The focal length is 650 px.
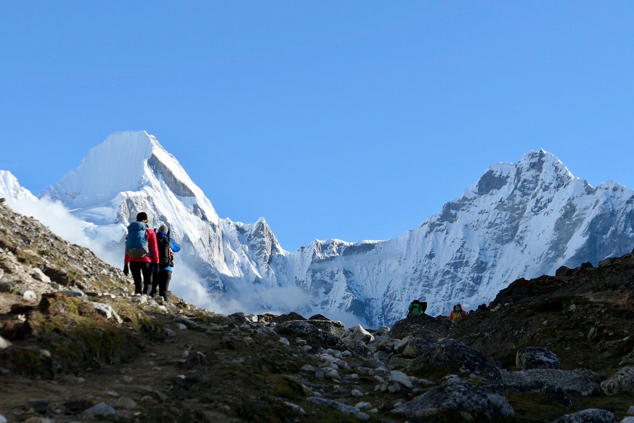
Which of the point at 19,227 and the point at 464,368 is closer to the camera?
the point at 464,368

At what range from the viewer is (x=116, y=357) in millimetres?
10934

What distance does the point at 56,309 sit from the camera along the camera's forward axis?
10445 millimetres

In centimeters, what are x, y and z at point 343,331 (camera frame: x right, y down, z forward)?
(109, 493, 2684)

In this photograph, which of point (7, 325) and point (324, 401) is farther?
point (324, 401)

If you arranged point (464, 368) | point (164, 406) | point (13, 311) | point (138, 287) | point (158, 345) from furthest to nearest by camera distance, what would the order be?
point (138, 287), point (464, 368), point (158, 345), point (13, 311), point (164, 406)

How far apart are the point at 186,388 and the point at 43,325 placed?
2.31m

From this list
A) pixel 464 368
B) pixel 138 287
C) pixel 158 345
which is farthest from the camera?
pixel 138 287

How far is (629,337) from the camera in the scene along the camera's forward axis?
68.0 ft

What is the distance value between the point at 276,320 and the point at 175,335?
1896cm

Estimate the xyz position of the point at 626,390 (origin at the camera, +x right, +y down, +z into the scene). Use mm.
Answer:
(6723, 3874, 14027)

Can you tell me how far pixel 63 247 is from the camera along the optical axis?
20.8 metres

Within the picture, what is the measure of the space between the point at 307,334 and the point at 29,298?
9482 millimetres

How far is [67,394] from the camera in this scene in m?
8.24

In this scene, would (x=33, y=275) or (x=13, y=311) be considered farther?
(x=33, y=275)

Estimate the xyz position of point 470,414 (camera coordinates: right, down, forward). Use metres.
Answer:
(2.47, 3.27, 10.44)

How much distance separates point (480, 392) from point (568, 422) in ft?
4.75

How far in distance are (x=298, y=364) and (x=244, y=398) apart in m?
4.76

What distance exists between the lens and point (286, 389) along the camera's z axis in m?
11.5

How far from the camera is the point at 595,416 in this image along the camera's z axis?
10.3m

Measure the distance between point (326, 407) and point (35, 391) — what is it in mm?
4855

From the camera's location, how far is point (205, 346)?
544 inches

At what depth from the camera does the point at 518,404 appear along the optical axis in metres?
12.1
